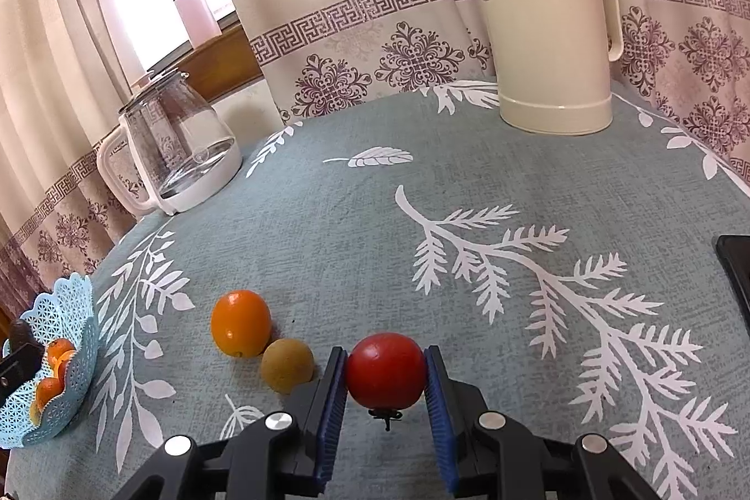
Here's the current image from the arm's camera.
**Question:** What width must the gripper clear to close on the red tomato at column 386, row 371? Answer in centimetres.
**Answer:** 2.8 cm

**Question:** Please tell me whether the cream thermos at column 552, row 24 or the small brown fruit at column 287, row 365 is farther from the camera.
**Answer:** the cream thermos

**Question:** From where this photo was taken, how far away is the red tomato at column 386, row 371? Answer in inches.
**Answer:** 4.1 in

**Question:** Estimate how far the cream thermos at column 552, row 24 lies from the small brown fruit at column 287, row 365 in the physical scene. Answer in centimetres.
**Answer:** 31.9 cm

